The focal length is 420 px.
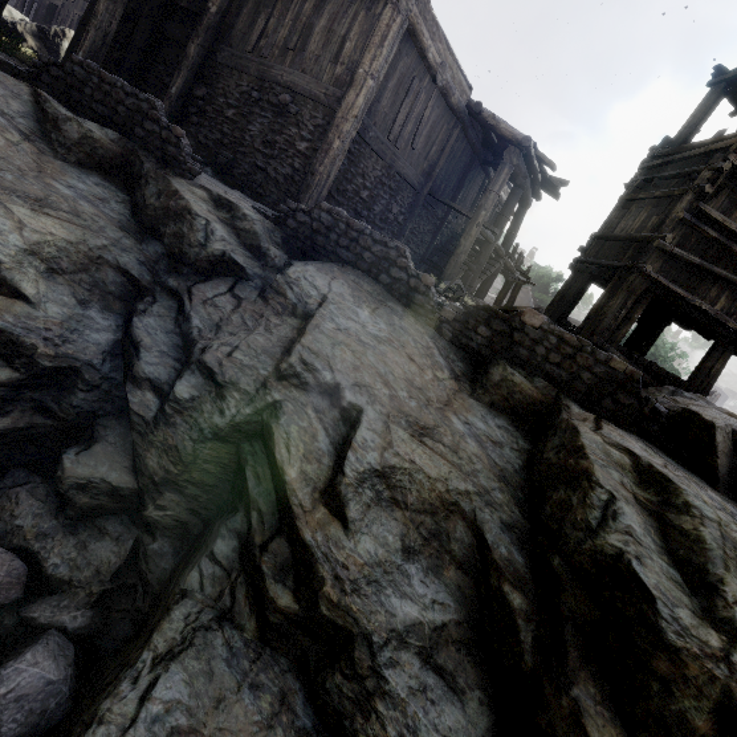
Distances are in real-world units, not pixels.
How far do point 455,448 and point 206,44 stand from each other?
11618 mm

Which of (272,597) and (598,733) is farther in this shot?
(272,597)

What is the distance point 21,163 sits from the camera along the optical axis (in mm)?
5564

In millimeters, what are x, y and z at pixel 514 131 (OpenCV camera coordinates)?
(4395, -7084, 12253)

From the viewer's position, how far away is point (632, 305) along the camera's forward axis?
34.8 feet

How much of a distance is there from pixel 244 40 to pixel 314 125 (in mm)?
3253

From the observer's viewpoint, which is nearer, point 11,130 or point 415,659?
point 415,659

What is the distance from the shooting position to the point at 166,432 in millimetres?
5217

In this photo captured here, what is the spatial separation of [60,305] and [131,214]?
2.23m

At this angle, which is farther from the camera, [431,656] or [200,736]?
[431,656]

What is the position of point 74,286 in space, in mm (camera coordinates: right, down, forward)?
(-3822, -1075, 5628)

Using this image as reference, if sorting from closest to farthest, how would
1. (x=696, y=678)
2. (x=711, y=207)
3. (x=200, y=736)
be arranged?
(x=696, y=678)
(x=200, y=736)
(x=711, y=207)

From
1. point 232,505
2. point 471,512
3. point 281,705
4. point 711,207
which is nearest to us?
point 281,705

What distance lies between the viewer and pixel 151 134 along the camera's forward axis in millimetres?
6930

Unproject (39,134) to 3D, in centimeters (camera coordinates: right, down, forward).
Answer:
(-471, -336, 610)

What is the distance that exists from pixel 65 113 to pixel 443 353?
6.62m

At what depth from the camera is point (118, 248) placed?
6.21 m

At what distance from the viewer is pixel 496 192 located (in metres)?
12.5

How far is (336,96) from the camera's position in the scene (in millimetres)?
8959

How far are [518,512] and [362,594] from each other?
2023 millimetres

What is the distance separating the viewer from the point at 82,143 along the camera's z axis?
6242 mm

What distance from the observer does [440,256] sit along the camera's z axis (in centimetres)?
1624

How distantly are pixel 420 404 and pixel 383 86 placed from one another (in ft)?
26.6
